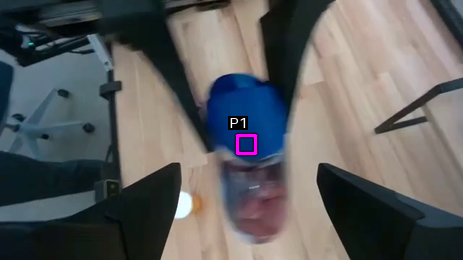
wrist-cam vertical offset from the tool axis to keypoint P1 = up 0.012 m
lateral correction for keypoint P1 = left 0.003 m
